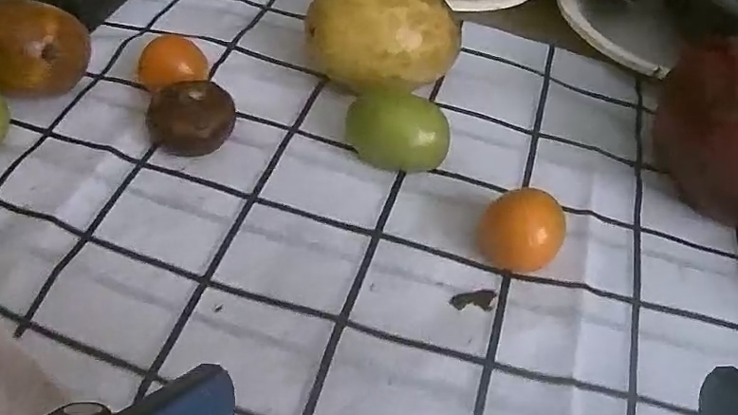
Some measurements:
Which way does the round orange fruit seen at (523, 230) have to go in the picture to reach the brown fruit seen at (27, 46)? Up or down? up
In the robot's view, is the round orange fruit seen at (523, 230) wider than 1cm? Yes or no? yes
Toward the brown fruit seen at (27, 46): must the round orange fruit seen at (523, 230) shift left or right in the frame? left
